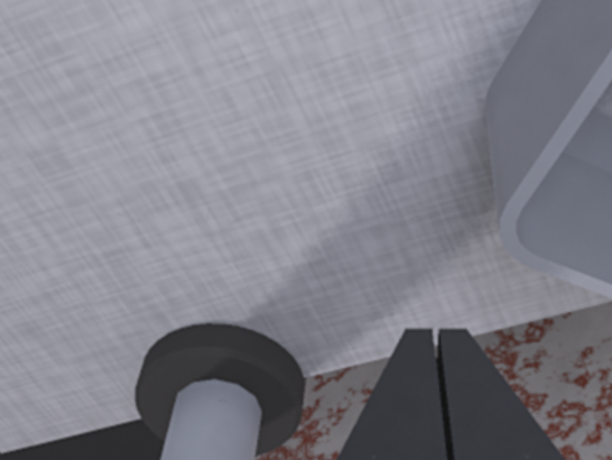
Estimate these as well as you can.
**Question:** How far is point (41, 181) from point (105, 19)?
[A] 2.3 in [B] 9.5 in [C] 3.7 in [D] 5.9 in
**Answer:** [C]

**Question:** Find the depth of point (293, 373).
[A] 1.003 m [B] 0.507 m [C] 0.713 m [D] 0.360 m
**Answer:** [B]

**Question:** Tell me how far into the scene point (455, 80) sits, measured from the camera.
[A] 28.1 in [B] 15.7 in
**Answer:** [B]

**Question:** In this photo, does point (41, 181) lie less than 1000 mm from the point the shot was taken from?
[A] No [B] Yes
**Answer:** [B]

